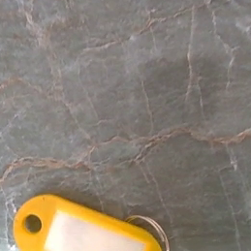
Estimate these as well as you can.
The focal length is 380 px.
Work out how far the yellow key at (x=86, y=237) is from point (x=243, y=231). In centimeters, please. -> 4.9
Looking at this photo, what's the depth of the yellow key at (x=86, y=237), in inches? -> 4.6
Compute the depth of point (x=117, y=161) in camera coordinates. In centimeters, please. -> 12.0
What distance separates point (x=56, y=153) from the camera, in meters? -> 0.122
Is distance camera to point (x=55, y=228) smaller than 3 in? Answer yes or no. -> no
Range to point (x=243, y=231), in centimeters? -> 11.8
